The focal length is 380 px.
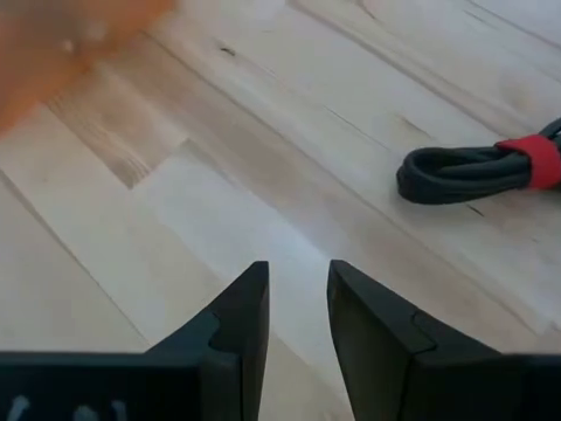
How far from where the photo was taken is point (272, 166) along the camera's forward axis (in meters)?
0.21

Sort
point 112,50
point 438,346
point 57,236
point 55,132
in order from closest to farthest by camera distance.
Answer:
point 438,346 → point 57,236 → point 55,132 → point 112,50

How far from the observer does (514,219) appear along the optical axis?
0.19 m

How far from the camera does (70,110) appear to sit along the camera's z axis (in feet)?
0.74

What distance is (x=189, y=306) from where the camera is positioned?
18.2cm

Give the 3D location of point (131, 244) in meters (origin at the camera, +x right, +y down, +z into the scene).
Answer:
(-0.077, 0.018, 0.194)

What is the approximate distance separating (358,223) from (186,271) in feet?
0.29

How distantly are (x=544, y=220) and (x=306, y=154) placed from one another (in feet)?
0.40

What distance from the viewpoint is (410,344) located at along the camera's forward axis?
0.06 m

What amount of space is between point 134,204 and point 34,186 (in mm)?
62

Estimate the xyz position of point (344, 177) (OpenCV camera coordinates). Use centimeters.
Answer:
(3.3, -1.8, 20.3)

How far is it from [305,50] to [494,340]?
0.19 m

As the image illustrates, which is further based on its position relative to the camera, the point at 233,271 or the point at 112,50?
the point at 112,50

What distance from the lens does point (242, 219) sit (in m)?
0.20

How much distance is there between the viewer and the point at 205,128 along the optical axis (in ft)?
0.71

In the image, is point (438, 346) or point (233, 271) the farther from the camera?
point (233, 271)

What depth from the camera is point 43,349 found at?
0.18 metres

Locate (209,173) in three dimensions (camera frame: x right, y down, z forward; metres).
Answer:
(-0.039, -0.020, 0.207)

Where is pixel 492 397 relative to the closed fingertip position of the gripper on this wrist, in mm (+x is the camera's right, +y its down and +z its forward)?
(17, 1, -68)

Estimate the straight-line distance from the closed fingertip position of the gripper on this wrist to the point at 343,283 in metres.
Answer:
0.02

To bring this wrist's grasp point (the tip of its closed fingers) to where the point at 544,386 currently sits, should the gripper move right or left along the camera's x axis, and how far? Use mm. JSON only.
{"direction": "right", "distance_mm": 19}

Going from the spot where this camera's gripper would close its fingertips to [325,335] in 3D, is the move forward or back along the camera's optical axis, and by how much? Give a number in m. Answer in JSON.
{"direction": "forward", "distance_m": 0.066}

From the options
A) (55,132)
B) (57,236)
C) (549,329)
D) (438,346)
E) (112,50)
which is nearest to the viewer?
(438,346)

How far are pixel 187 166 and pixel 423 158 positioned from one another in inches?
4.78

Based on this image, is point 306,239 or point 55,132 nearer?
point 306,239

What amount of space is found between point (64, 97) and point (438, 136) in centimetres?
22.2

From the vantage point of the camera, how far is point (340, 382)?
16.8 cm
